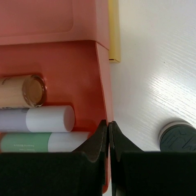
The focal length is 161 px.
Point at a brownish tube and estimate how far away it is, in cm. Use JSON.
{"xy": [12, 92], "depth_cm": 16.7}
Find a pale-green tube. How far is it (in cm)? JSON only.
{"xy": [39, 141], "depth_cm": 18.8}
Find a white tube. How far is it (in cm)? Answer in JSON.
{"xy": [27, 119], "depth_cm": 18.1}
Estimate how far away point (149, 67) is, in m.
0.240
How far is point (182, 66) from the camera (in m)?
0.232
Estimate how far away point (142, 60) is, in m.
0.240
